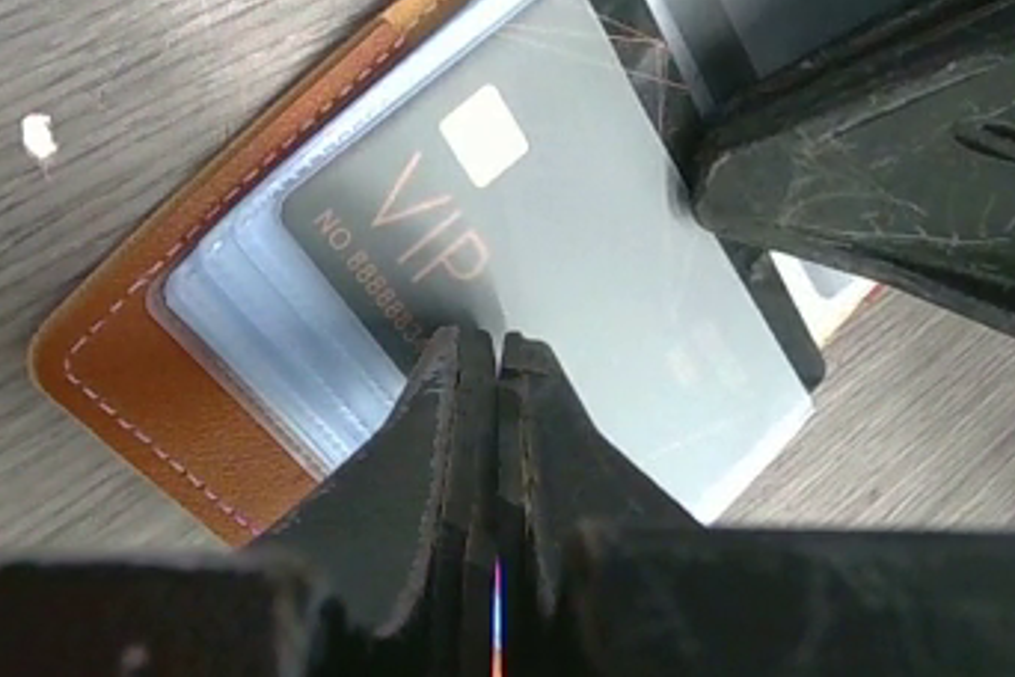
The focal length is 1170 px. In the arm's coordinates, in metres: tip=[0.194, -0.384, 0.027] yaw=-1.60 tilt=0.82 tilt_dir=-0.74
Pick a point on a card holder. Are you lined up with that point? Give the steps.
Card holder: at (108, 360)
Spot straight below the gripper: (432, 329)
Offset right in the picture ≈ -0.044 m
Offset up in the picture ≈ 0.008 m (as if seen from straight overhead; perspective puts the point's pixel below the landing spot)
Picture right, in the arm's axes = (cos(yaw), sin(yaw)) = (cos(-1.60), sin(-1.60)) = (-0.029, -1.000)
Picture up, in the arm's axes = (-sin(yaw), cos(yaw)) = (1.000, -0.029)
Move = offset right · picture right + offset up · picture up = -0.044 · (-0.029, -1.000) + 0.008 · (1.000, -0.029) = (0.009, 0.044) m
Goal = tip + move = (0.194, -0.384) + (0.009, 0.044) = (0.203, -0.340) m
Length of the move = √(0.009² + 0.044²) = 0.045 m
Lined up (within 0.02 m)? 0.045 ≥ 0.02, so no
